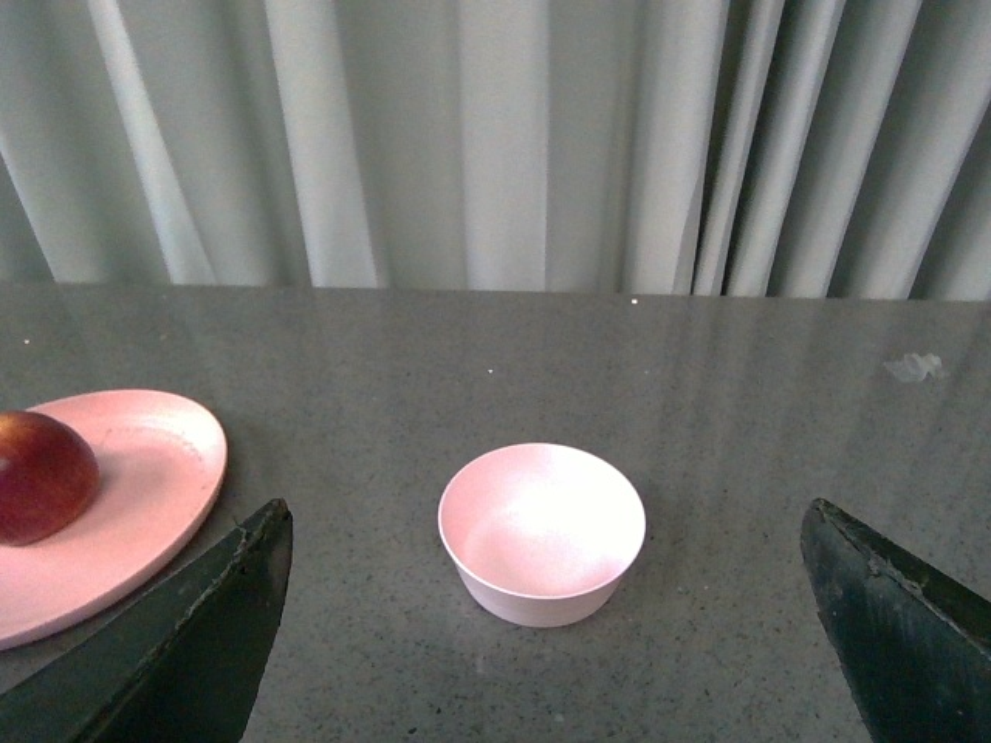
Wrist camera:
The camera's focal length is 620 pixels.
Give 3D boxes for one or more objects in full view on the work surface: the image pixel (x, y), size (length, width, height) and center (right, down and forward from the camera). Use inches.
pink bowl: [542, 534]; [4.6, 4.5, 1.7]; [1.1, 4.0, 15.0] in

